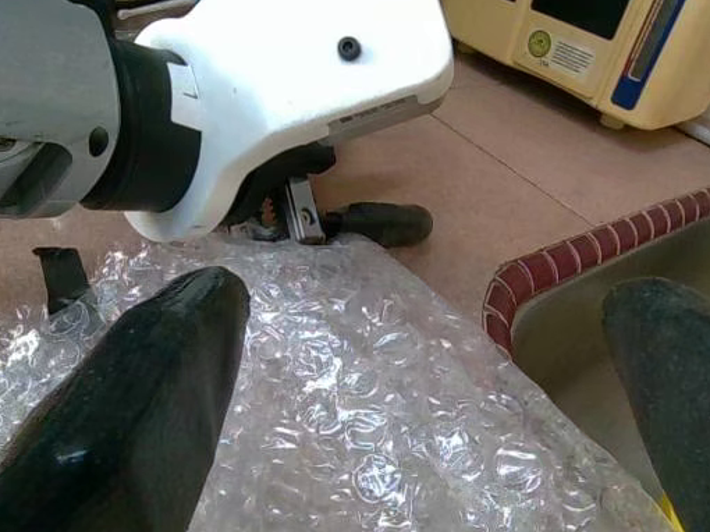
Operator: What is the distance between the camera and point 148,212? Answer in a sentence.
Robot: That's 17.7 cm.
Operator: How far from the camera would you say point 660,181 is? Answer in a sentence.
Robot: Its depth is about 35.3 cm.
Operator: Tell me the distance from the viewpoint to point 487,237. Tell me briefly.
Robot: Roughly 27.0 cm from the viewpoint.
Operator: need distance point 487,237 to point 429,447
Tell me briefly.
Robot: 16.5 cm
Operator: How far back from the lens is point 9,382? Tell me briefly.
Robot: Approximately 14.0 cm.
